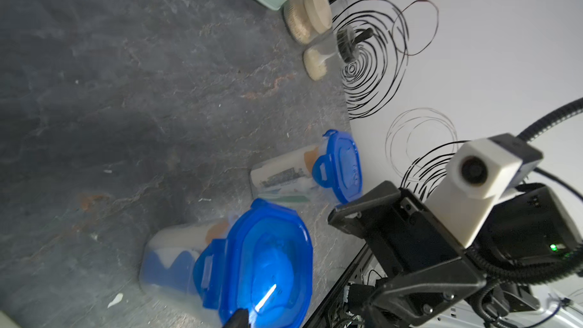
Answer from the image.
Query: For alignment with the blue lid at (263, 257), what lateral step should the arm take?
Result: 0.026 meters to the left to line up with the blue lid at (263, 257).
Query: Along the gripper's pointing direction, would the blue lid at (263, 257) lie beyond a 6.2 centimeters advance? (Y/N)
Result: N
